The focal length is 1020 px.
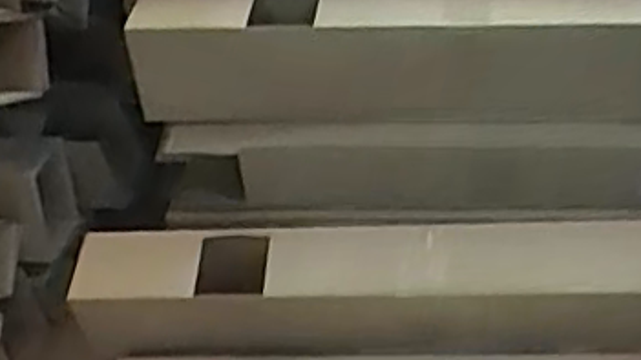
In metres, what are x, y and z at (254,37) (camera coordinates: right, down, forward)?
(-0.063, -0.136, 0.982)

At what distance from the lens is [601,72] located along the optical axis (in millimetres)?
924

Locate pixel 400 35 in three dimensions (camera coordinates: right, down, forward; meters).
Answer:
(0.078, -0.140, 0.983)

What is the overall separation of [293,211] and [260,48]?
0.18m

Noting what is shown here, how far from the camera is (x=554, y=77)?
37.14 inches

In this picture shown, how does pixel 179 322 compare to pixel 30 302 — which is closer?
pixel 179 322

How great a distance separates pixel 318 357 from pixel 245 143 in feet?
0.74

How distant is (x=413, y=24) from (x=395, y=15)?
2.0cm

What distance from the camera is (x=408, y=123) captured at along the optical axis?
3.290 ft

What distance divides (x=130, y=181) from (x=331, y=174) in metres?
0.30

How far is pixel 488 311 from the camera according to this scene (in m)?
0.94

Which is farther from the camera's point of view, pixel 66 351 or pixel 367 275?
pixel 66 351

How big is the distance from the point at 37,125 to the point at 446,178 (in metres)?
0.46

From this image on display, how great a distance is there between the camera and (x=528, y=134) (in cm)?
97.8

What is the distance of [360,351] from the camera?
0.99m

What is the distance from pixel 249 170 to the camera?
3.479 feet

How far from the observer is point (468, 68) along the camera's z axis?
3.180 ft

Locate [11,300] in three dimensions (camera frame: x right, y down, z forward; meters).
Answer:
(-0.326, 0.128, 1.099)

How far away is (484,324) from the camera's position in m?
0.95

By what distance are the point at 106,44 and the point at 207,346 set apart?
339 mm

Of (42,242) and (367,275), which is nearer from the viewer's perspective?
(367,275)
